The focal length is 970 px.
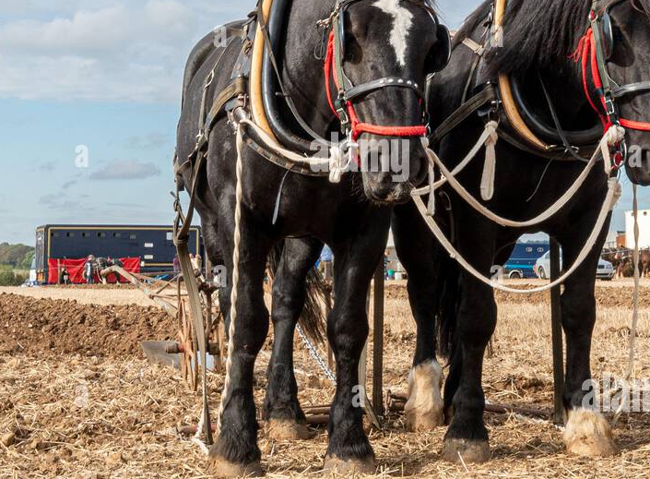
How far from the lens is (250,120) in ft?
15.6

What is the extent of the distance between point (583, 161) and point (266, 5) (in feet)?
6.10

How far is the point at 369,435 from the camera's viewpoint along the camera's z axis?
6162 mm

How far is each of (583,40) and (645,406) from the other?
10.4 ft

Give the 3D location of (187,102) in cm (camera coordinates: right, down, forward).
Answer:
(-102, -102, 721)

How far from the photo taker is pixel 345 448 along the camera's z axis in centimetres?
488

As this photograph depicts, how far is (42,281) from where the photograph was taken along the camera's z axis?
47389 mm

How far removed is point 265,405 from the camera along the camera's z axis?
6.39 metres

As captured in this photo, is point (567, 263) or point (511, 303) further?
point (511, 303)

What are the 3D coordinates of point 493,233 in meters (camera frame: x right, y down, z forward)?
(0.91, -0.03, 5.17)

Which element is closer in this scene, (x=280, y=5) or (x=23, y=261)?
(x=280, y=5)

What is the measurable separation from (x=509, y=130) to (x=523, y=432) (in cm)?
203

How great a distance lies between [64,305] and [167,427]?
13533 millimetres

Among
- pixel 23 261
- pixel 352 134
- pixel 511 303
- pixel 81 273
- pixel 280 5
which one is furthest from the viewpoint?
pixel 23 261

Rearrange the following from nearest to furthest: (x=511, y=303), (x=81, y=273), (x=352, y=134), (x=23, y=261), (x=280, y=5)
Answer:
(x=352, y=134), (x=280, y=5), (x=511, y=303), (x=81, y=273), (x=23, y=261)

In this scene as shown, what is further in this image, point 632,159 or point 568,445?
point 568,445

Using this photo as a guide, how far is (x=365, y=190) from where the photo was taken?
4.14 meters

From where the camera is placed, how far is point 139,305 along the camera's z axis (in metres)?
20.8

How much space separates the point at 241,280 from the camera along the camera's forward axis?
195 inches

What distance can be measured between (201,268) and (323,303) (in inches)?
40.0

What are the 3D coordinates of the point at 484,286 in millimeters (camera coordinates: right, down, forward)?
(867, 254, 5249)

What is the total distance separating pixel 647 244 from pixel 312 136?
5140cm

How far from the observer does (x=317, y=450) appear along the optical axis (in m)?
5.62
